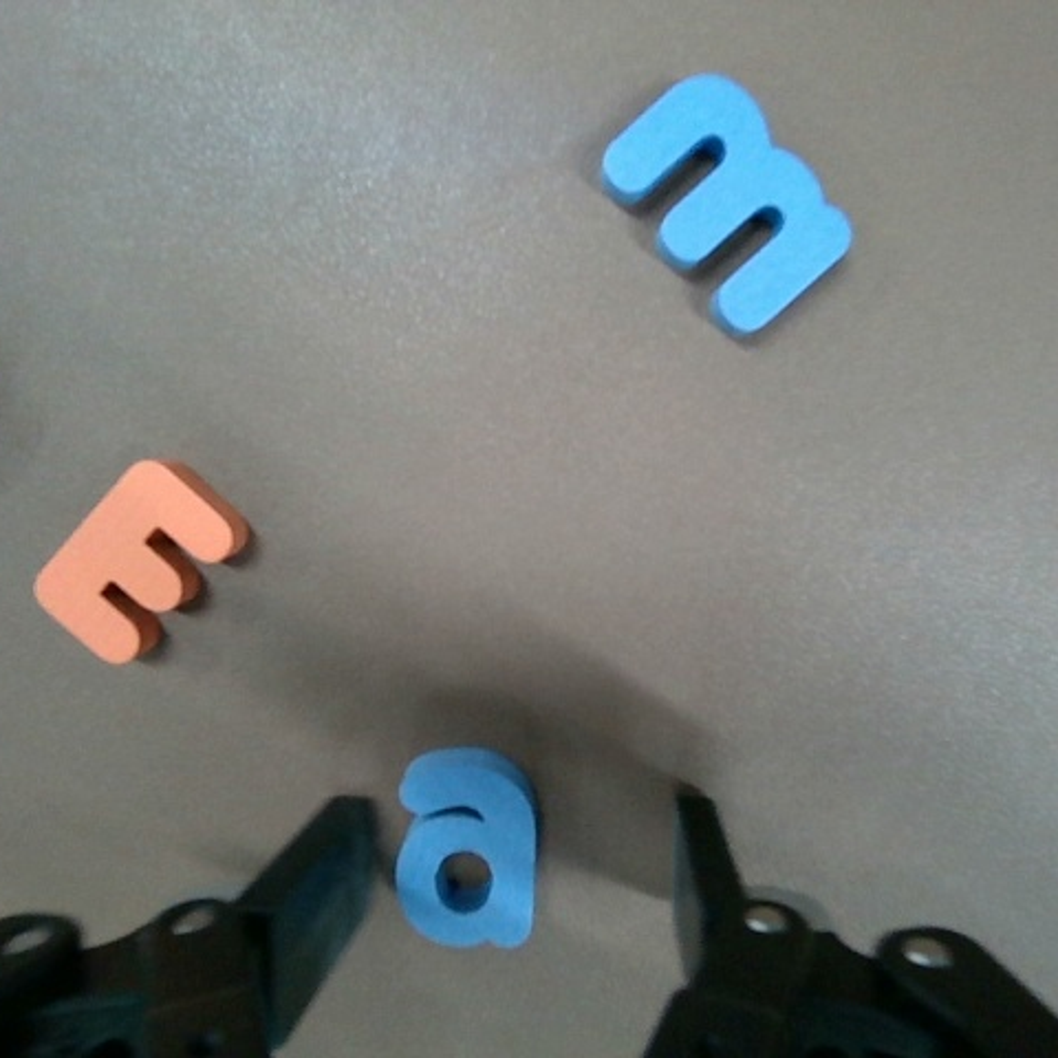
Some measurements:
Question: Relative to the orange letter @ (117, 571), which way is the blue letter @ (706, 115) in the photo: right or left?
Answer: Right.

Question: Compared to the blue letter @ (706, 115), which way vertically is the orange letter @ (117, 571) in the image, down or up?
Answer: Down.

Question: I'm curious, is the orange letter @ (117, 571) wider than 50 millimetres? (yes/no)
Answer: No.

